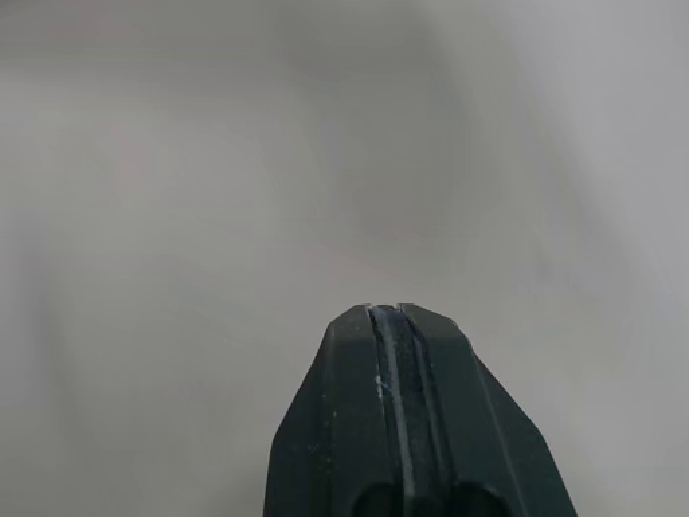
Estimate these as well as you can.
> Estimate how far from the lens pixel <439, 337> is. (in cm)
The camera is 7.3 cm from pixel <439, 337>.
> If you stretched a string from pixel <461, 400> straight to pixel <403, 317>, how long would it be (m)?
Approximately 0.018 m.
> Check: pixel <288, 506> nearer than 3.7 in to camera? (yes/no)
Yes
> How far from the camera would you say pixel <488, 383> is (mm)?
69 mm from the camera.
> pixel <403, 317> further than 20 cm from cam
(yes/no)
No
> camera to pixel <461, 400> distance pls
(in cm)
About 6.4 cm.
